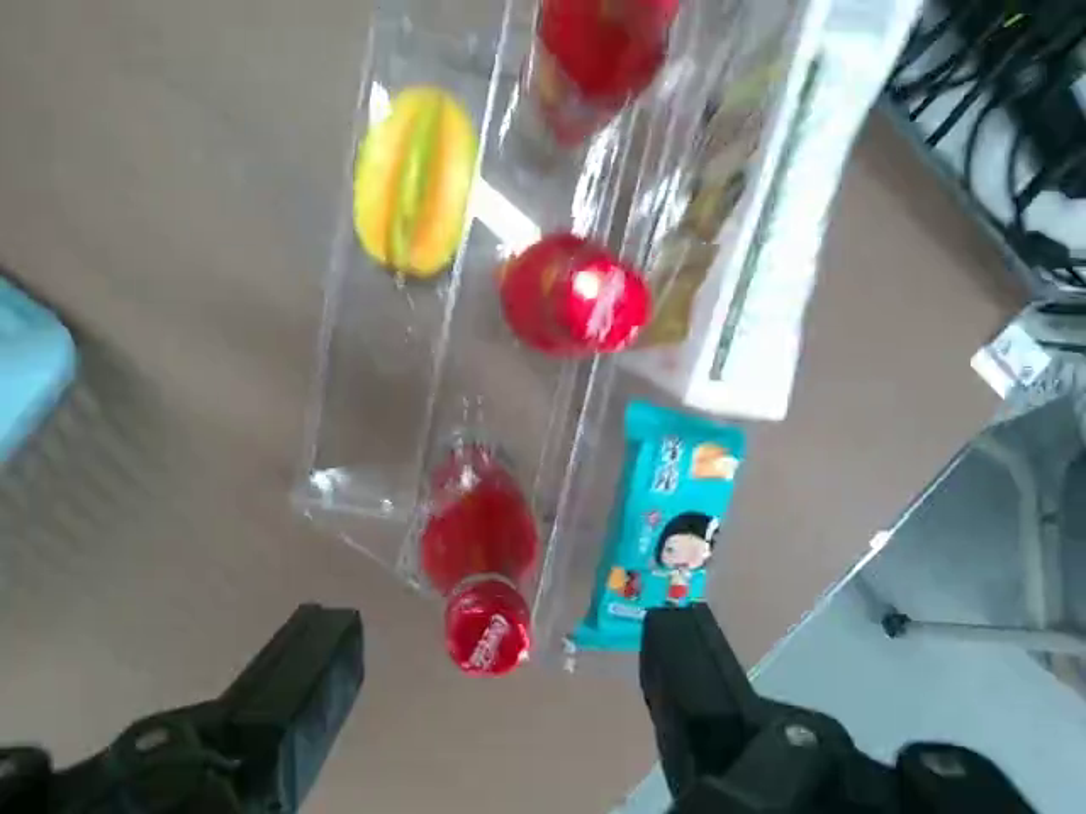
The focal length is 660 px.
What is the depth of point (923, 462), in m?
0.51
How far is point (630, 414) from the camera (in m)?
0.29
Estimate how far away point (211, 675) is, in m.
0.47
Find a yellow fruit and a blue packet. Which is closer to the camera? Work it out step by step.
Yellow fruit: pixel (416, 156), depth: about 35.7 cm
Blue packet: pixel (684, 458), depth: about 28.2 cm
Depths: 28.2 < 35.7
Closer to the camera: blue packet
